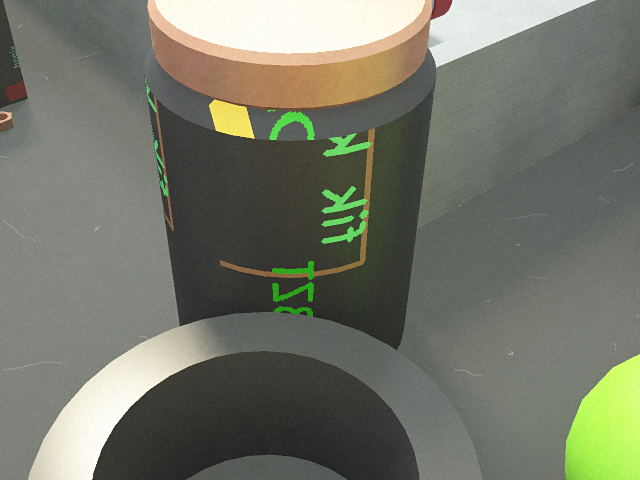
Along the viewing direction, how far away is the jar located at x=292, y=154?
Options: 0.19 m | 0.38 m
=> 0.19 m
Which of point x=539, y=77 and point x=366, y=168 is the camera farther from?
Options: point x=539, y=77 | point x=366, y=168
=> point x=539, y=77
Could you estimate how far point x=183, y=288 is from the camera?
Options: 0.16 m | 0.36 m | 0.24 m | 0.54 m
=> 0.24 m
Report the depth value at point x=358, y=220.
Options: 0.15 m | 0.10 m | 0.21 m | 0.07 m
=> 0.21 m
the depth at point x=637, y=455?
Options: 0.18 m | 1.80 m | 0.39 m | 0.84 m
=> 0.18 m
